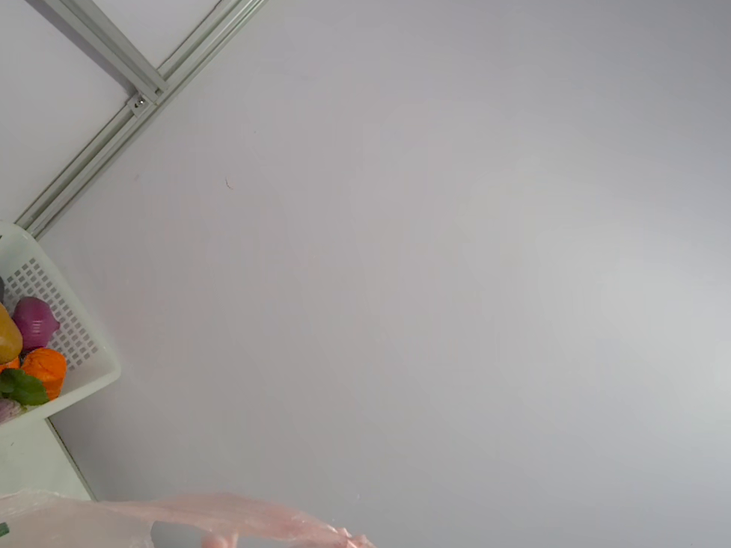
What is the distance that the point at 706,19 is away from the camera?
664 millimetres

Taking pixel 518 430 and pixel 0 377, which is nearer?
pixel 0 377

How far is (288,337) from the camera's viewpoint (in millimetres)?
663

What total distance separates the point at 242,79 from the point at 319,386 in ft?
1.31

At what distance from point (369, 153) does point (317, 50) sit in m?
0.15

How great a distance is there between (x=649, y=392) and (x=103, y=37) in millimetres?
695

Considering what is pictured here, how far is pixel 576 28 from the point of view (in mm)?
670

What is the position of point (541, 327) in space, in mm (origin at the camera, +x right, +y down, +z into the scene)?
(190, 60, 654)

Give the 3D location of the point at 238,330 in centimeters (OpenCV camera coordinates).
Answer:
(-17.3, 7.1, 66.6)

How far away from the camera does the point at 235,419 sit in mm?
659

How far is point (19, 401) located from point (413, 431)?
49.0 centimetres

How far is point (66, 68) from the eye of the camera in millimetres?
534

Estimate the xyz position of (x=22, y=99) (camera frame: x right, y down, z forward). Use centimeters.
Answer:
(-39.0, -19.2, 51.1)

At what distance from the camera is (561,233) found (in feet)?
2.16

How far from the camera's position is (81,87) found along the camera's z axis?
1.876ft

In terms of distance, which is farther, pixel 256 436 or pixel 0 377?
pixel 256 436

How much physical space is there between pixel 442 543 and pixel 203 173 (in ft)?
1.76

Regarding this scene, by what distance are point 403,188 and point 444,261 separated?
0.10m

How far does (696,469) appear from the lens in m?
0.64

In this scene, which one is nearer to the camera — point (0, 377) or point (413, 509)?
point (0, 377)

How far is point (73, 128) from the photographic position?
2.018ft
